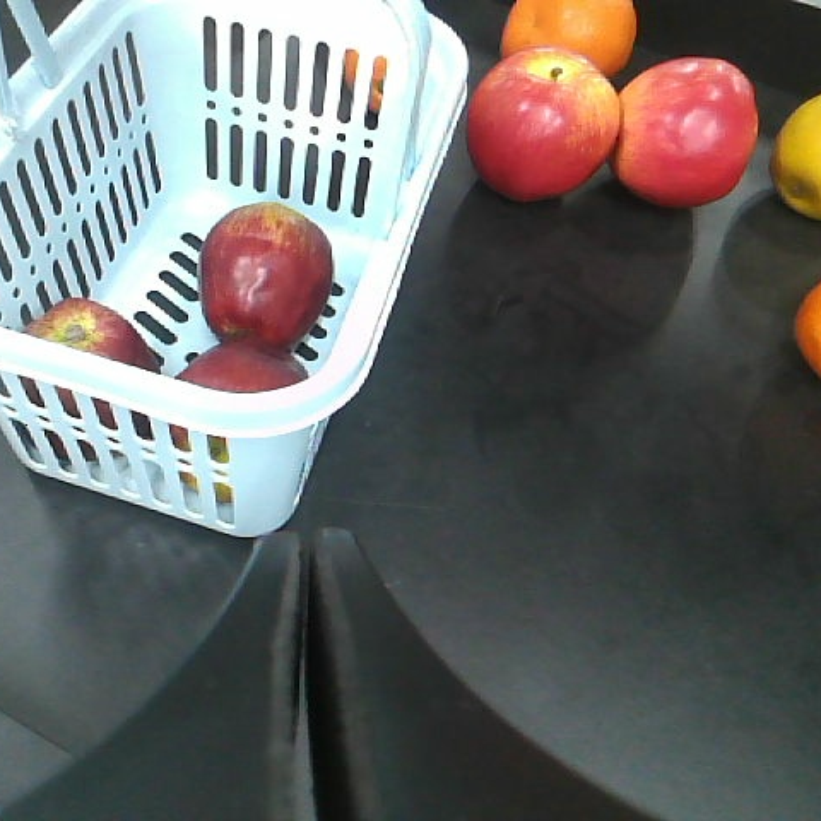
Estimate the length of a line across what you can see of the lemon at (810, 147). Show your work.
Real span ≈ 8.0 cm
Endpoints: (810, 98), (810, 218)
Apparent span = 218 - 98 = 120 px
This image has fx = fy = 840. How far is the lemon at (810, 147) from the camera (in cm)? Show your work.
Depth = focal length × real span / apparent span = 840 × 8.0 / 120 = 56.0 cm
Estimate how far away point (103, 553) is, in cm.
42.1
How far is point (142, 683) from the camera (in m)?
0.384
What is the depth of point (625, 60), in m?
0.631
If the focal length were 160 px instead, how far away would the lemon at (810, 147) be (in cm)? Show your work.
Depth = focal length × real span / apparent span = 160 × 8.0 / 120 = 10.7 cm
